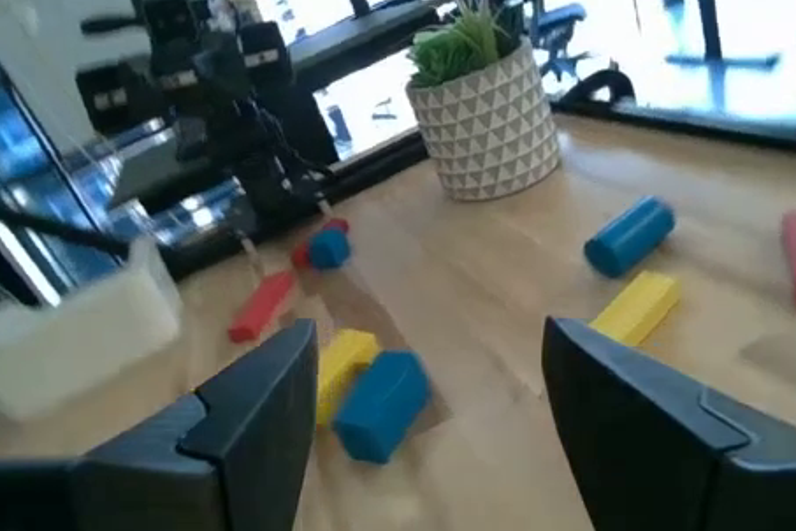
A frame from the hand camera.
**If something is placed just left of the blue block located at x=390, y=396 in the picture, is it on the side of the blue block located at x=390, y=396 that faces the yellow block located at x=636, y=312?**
No.

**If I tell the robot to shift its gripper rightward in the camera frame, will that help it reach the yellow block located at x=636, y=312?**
Yes.

